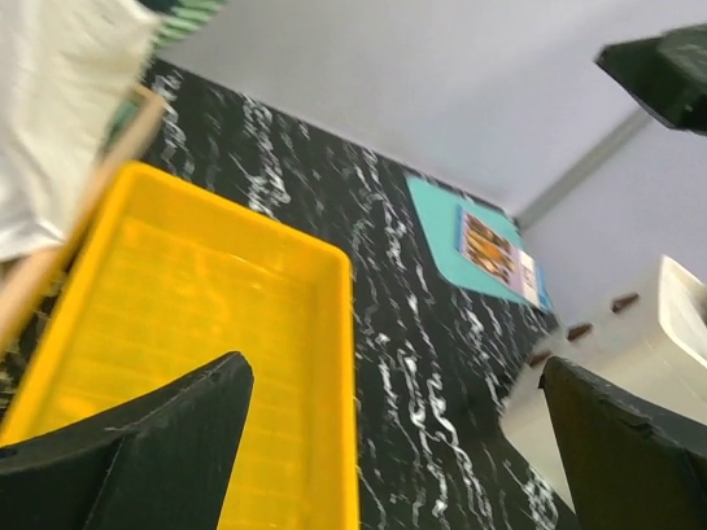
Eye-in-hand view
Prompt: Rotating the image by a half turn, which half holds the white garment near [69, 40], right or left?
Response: Right.

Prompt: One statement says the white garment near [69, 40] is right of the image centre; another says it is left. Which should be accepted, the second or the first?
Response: The second.

